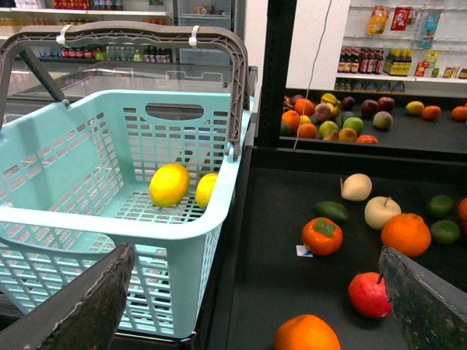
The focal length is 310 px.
* **the lemon at (169, 187) L/R of the jaws:** left
* **Up/down to aim the jaws at the handle (camera frame):** up
* **the lemon at (169, 187) along-axis offset from fingertips (m):** 0.381
* **jaw tips to the handle forward along the gripper's axis (m):** 0.284
* **the handle horizontal offset from tool tip (m; count left as positive):** 0.126
